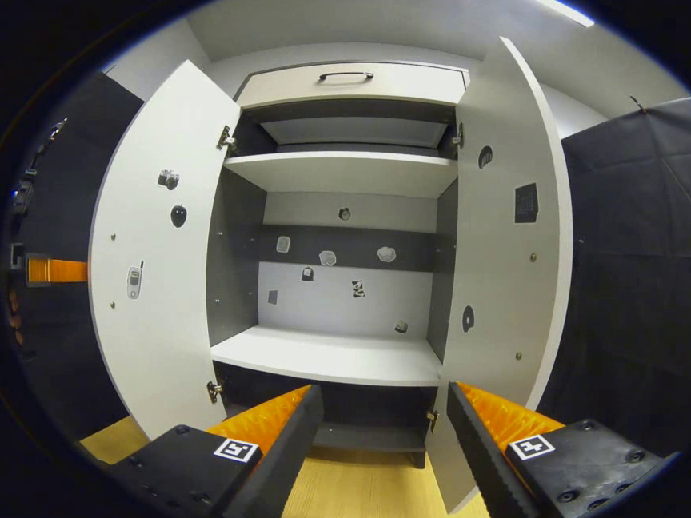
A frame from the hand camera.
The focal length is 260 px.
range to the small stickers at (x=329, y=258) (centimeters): 71.8
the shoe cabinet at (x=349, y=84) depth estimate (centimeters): 44.7
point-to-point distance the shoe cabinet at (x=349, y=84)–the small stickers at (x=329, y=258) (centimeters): 52.0
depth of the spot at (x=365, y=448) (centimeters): 40.4
